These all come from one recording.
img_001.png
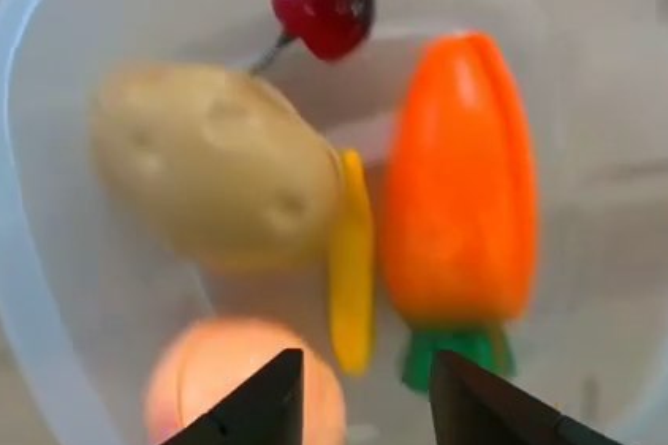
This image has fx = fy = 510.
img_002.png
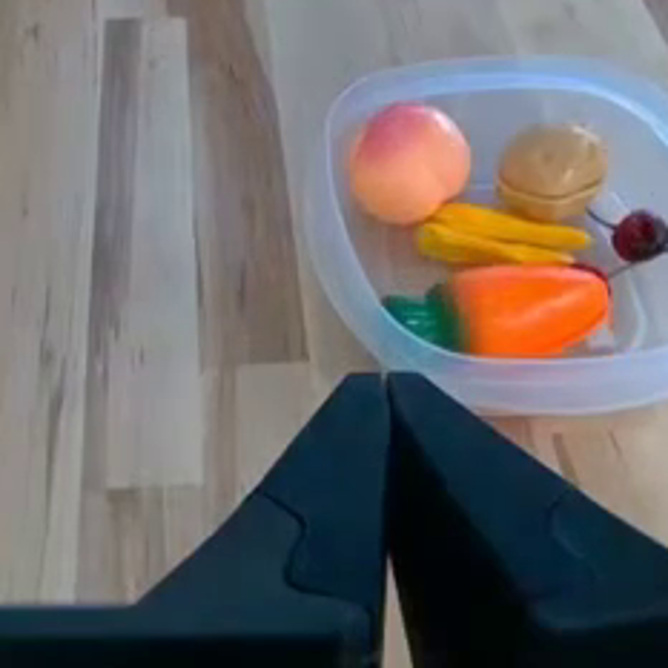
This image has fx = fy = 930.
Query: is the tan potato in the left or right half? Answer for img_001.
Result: left
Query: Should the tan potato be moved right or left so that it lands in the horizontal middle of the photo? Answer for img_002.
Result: left
